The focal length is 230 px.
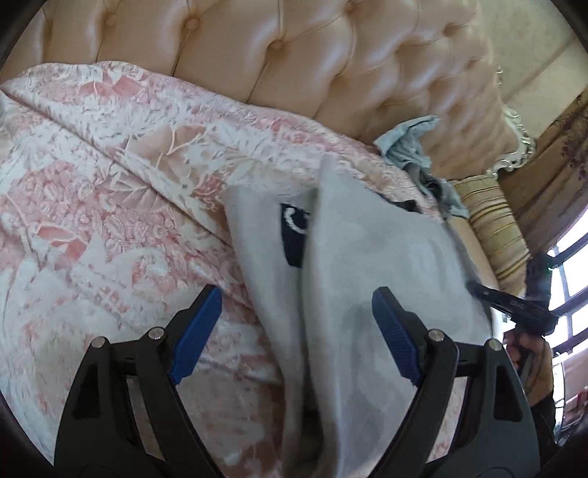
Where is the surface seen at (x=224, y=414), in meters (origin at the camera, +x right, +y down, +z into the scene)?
(-0.037, 0.092, 0.086)

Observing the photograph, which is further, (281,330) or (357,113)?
(357,113)

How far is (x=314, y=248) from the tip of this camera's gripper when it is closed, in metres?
0.031

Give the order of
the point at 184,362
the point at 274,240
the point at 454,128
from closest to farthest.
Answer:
the point at 184,362
the point at 274,240
the point at 454,128

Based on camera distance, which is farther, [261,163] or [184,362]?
[261,163]

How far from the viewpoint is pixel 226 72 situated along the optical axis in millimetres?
247

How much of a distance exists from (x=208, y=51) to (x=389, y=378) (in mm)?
386

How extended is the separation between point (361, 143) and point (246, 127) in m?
0.261

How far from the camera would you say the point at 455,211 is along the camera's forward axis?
17.49 inches

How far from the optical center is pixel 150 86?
15.9 cm

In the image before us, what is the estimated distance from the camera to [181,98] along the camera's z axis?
0.188m

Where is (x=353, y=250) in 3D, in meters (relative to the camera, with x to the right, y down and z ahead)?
(0.041, 0.011, 0.158)

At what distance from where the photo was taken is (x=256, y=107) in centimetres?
29.2

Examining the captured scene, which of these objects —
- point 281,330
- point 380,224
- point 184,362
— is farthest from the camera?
point 380,224

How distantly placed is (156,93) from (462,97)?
655mm

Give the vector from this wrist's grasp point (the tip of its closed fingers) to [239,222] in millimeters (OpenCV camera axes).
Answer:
(-35, -43, 5)

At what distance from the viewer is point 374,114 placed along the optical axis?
0.390 m

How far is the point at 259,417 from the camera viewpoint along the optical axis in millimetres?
91

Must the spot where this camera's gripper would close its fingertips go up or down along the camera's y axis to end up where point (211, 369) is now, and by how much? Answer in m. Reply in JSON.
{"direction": "down", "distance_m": 0.034}

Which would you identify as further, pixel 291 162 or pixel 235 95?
pixel 235 95

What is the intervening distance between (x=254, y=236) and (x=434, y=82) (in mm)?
514

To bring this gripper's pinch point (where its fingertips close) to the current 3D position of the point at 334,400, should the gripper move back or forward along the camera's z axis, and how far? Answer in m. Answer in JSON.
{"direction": "back", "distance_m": 0.040}

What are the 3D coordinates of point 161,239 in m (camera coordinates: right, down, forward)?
(-0.073, 0.002, 0.109)

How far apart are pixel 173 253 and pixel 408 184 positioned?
38.7 cm

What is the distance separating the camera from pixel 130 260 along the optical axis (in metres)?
0.089

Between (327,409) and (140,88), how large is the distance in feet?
0.965

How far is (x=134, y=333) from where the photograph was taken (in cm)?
7.3
